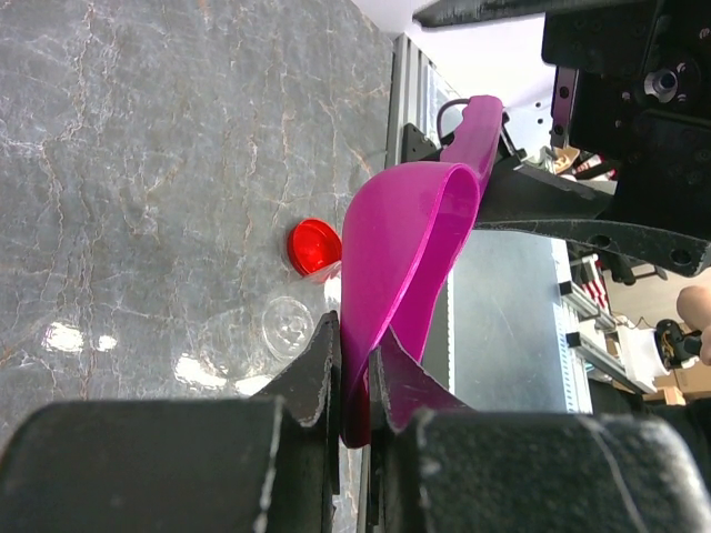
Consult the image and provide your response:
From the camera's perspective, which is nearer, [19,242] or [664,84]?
[664,84]

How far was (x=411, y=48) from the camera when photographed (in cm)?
74.4

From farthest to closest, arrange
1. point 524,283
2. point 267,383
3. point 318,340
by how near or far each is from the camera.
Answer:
point 524,283 → point 318,340 → point 267,383

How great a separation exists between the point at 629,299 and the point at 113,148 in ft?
11.101

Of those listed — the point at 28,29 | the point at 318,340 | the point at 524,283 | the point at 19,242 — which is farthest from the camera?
the point at 524,283

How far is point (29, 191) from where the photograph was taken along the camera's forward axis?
281mm

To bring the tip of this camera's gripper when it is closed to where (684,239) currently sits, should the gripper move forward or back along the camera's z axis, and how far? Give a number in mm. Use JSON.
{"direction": "forward", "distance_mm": 34}

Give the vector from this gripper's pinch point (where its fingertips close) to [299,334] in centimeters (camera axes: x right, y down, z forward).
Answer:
(-5.6, 4.3, 25.3)

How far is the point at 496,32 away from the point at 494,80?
0.096m

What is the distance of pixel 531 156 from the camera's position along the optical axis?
494 millimetres

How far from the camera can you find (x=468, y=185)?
18.2 centimetres

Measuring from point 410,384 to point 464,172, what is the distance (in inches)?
4.28

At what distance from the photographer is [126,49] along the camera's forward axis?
0.361 meters

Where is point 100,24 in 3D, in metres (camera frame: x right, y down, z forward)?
(-0.213, -0.198, 0.351)

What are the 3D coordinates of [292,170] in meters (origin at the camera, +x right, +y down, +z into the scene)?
(-0.073, -0.103, 0.459)

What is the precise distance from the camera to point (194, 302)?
339mm

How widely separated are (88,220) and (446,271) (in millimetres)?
256

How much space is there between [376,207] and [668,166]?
134 millimetres

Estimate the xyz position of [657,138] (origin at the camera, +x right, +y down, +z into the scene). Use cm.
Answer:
(12.7, -5.6, 18.5)

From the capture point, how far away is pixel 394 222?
0.135 m

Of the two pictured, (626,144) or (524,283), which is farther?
(524,283)

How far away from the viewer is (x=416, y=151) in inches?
24.51

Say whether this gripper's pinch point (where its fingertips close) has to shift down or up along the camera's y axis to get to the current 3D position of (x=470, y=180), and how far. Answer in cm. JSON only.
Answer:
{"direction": "up", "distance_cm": 5.4}

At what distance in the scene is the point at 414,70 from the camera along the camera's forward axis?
0.725 metres

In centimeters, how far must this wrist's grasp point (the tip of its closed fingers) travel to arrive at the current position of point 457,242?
6.9

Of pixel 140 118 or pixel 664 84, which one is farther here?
pixel 140 118

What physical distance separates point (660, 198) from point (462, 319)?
1.405 feet
